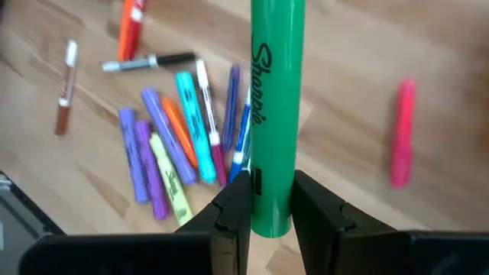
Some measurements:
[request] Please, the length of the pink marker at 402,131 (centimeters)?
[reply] 9.4 cm
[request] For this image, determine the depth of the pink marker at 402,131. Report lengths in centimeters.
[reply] 20.4 cm
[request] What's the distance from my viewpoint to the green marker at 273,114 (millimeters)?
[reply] 82 mm
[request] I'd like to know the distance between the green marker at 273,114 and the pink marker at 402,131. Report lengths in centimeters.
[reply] 17.1 cm
